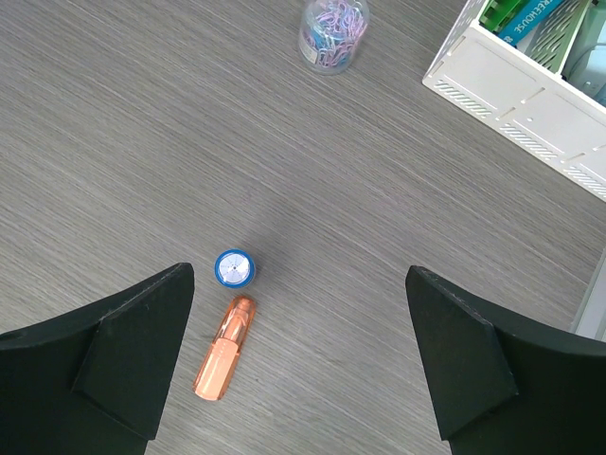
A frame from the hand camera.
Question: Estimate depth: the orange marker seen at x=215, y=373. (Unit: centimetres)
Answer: 29.8 centimetres

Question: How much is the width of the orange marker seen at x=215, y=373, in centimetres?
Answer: 2.3 centimetres

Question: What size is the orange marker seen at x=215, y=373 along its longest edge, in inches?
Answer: 3.4 inches

